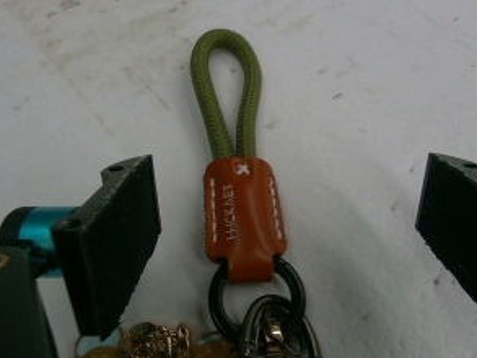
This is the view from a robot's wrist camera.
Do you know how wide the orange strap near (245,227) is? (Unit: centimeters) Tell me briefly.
It measures about 2.3cm.
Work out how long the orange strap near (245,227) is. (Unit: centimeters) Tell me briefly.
My estimate is 3.8cm.
